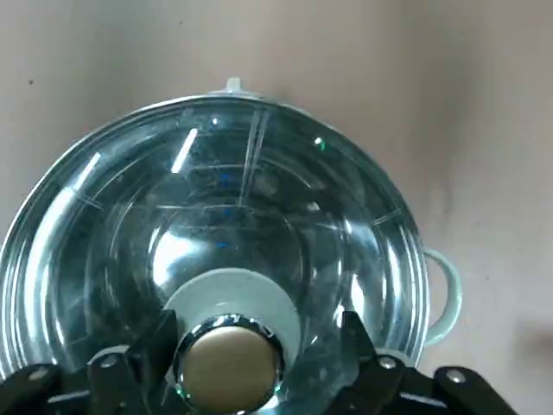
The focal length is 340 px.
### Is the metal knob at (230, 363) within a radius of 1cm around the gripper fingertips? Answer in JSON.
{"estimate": false}

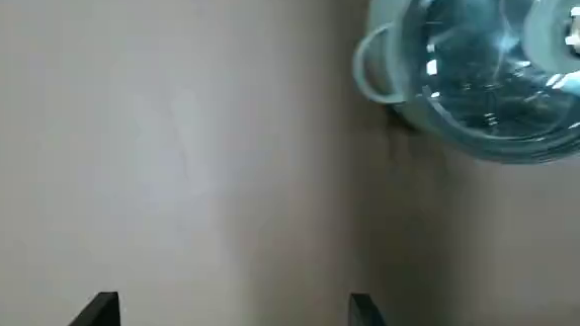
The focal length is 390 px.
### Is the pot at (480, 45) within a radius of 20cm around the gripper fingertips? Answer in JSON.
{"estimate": false}

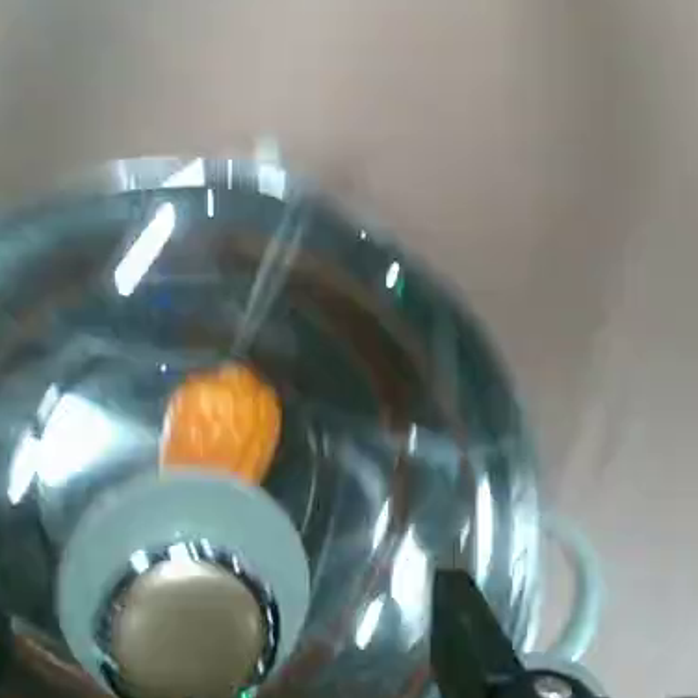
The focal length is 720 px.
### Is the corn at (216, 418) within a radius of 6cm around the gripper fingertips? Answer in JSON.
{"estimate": false}

